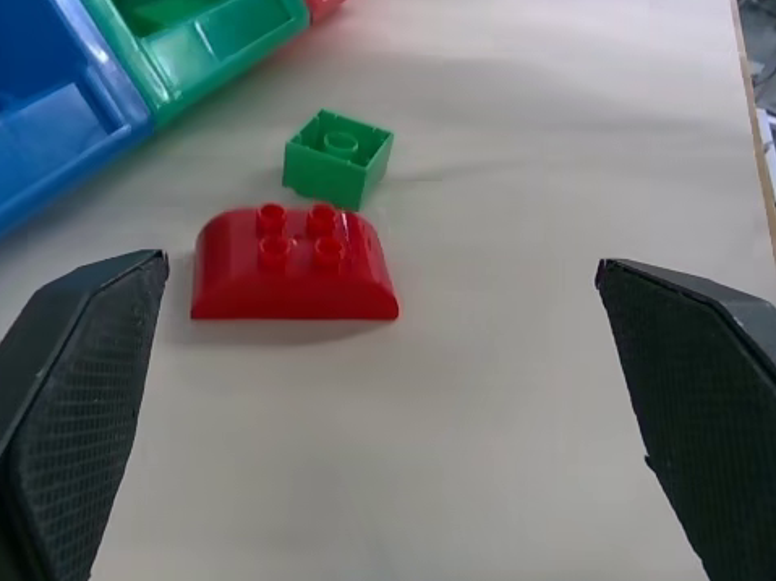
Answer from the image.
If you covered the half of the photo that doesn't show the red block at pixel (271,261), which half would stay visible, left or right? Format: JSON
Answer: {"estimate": "left"}
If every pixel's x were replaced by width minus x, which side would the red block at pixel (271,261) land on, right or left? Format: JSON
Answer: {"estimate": "right"}
